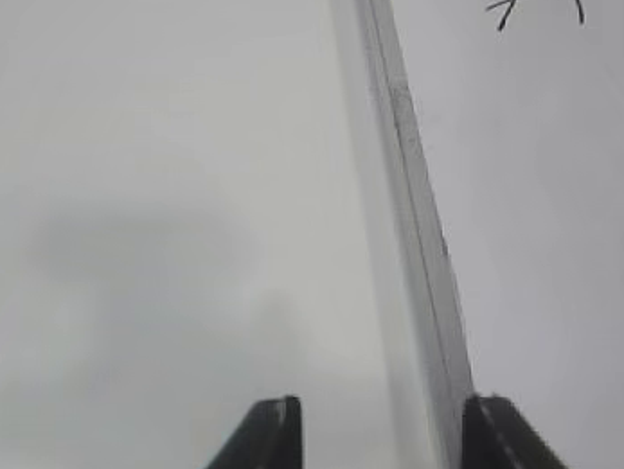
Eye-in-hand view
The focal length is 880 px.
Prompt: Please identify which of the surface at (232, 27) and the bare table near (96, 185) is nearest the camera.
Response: the bare table near (96, 185)

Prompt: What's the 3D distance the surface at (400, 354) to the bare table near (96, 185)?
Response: 18.1 cm

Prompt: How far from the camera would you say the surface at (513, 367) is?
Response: 38.3 cm

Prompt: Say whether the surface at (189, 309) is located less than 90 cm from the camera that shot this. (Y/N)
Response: Y

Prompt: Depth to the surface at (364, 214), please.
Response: 44.3 cm

